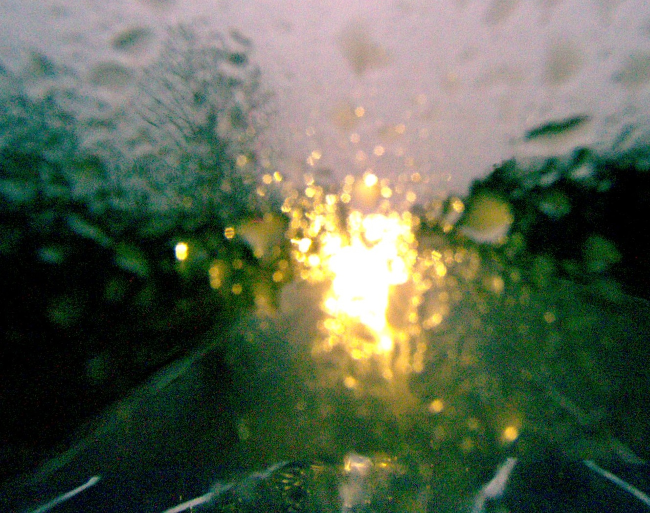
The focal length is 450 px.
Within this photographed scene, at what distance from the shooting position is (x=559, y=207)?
24.1 meters

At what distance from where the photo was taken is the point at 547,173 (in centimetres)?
2759

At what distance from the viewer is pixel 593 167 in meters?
26.7

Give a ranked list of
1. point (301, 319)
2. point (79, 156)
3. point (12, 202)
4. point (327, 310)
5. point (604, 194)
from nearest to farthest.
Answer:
point (301, 319) → point (327, 310) → point (604, 194) → point (12, 202) → point (79, 156)

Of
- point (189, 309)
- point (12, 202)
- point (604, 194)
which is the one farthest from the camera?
point (12, 202)

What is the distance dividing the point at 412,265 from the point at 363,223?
3.10 metres

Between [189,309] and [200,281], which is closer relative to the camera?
[189,309]

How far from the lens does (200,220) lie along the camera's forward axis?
2703 centimetres

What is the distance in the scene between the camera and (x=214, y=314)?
9.32 m

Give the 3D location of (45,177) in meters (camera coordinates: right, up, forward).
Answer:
(-27.03, 7.82, 45.71)

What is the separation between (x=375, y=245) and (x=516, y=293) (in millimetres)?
12738

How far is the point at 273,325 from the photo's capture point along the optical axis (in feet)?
27.3

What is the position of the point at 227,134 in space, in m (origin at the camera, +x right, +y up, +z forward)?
(-5.47, 7.04, 25.81)

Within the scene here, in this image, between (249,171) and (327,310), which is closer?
(327,310)

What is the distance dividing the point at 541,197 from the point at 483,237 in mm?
9299

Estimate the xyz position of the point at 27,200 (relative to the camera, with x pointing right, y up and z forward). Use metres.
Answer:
(-34.17, 6.56, 54.57)

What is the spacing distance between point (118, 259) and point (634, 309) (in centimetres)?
2820

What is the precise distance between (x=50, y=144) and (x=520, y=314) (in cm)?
4024

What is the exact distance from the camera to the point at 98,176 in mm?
66966

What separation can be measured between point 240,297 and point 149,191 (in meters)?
69.9

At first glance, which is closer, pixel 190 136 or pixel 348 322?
pixel 348 322

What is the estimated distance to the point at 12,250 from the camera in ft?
139

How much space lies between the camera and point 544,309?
880 centimetres
